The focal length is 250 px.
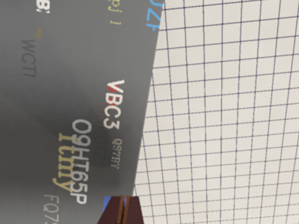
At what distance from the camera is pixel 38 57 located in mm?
97

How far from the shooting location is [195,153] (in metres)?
0.175

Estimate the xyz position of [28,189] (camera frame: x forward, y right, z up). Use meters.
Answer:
(0.121, -0.058, -0.037)

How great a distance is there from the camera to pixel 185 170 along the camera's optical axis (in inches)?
7.13

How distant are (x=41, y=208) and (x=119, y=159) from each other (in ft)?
0.159

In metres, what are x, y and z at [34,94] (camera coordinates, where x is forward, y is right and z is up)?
(0.103, -0.046, 0.007)

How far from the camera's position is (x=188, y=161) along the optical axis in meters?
0.178

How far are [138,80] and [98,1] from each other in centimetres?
3.1

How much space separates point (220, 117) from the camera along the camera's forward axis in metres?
0.165

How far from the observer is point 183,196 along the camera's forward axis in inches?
7.47

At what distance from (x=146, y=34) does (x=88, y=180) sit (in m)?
0.071

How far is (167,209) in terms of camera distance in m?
0.195

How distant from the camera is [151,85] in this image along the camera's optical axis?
0.517ft

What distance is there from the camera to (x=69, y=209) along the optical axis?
125mm

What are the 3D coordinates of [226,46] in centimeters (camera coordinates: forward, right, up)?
(14.8, 4.5, 3.9)
